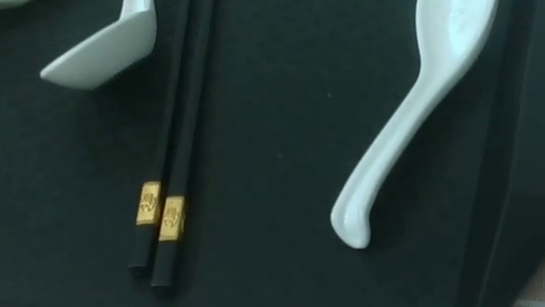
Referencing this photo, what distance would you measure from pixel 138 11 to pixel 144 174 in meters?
0.07

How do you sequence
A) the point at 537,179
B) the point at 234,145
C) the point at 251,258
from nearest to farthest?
the point at 537,179 → the point at 251,258 → the point at 234,145

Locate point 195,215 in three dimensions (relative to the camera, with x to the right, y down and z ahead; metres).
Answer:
(-0.028, 0.023, 0.324)

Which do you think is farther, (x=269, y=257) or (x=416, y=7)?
(x=416, y=7)

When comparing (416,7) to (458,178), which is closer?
(458,178)

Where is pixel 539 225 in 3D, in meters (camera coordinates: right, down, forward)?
(0.085, 0.023, 0.265)

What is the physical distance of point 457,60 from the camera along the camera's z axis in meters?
0.34

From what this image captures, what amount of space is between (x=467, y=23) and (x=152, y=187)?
0.476 feet

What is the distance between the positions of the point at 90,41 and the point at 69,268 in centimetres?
9.5

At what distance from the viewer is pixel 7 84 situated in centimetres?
39.7

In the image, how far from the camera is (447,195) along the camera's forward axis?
1.023ft

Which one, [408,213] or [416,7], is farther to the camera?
[416,7]

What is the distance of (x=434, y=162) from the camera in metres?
0.33

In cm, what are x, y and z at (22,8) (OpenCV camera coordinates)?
(-12.2, -7.1, 43.8)

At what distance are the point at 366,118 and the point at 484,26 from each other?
0.06 m

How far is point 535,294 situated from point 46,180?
0.635 ft

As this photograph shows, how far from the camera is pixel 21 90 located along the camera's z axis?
1.290 ft

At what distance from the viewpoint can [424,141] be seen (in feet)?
1.10

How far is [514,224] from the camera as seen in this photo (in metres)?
0.27

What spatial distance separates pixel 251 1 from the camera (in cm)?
41.8

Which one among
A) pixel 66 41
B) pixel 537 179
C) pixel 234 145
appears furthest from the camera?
pixel 66 41

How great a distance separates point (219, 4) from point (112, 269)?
158mm

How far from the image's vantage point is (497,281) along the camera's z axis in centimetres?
26.0
